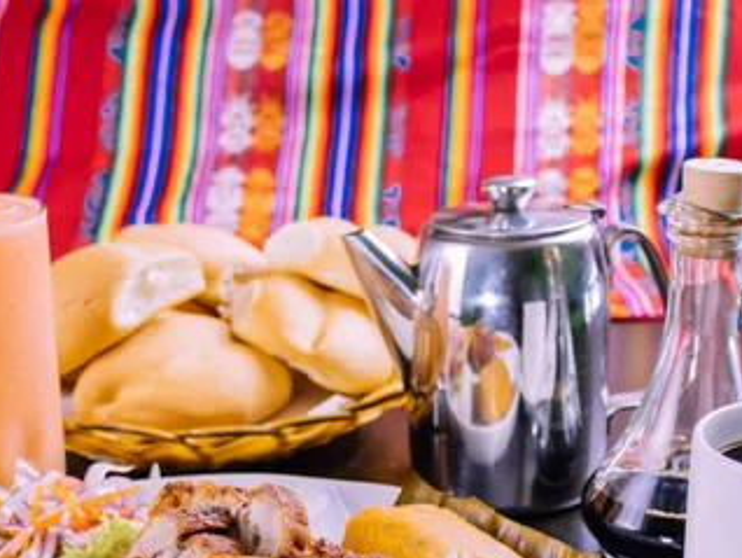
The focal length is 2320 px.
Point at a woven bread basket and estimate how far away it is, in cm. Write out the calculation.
Location: (227, 437)
Opposite edges: (73, 451), (404, 402)
Span in pixels = sqrt((404 - 73)^2 + (451 - 402)^2) = 335 px
Actual span ≈ 13.8 cm
Distance = focal length * actual span / span in pixels = 2320 * 13.8 / 335 = 95.6 cm
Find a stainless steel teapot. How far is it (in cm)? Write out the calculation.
Location: (505, 342)
Opposite edges: (493, 178), (516, 512)
Span in pixels = sqrt((516 - 493)^2 + (512 - 178)^2) = 335 px
Actual span ≈ 13.3 cm
Distance = focal length * actual span / span in pixels = 2320 * 13.3 / 335 = 92.1 cm
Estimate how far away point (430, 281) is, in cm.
92.6
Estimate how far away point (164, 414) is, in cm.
96.8
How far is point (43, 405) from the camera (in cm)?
93.8
